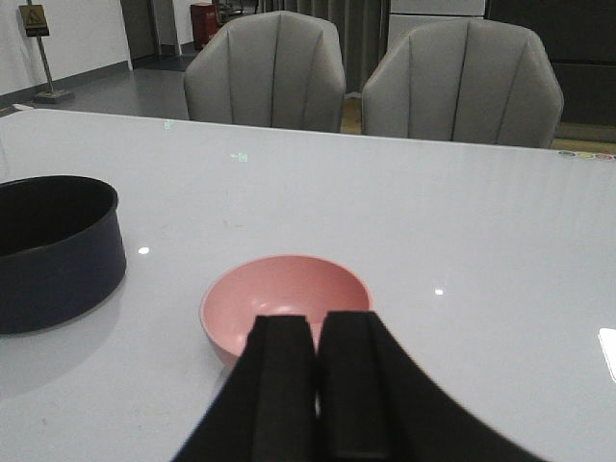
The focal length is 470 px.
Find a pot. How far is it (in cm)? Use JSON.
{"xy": [54, 249], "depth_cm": 39.6}
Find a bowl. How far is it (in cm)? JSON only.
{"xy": [289, 289], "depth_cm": 42.4}
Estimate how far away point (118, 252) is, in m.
0.479
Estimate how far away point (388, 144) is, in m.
0.859
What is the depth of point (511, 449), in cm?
7.0
